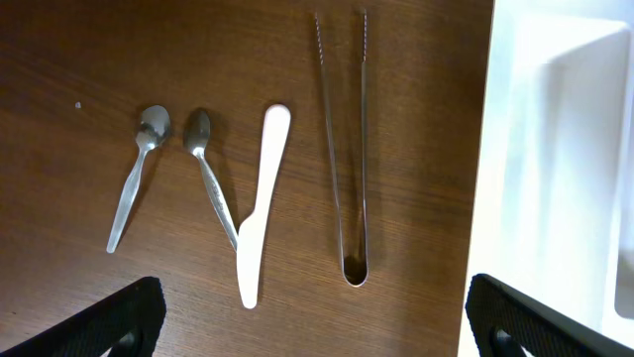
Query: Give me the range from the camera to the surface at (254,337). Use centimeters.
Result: 27.6 cm.
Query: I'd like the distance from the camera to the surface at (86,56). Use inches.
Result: 11.6 in.
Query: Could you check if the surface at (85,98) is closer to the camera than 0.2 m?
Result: No.
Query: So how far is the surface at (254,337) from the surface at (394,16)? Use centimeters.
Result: 30.2 cm.
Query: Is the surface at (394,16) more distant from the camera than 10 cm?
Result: Yes.
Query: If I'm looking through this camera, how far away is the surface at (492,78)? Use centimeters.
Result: 22.1 cm.
